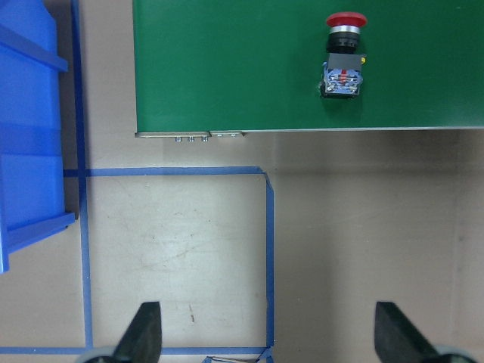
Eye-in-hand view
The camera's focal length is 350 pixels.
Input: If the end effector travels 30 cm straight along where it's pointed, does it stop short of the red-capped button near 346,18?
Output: No
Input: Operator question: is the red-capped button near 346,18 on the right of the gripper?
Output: Yes
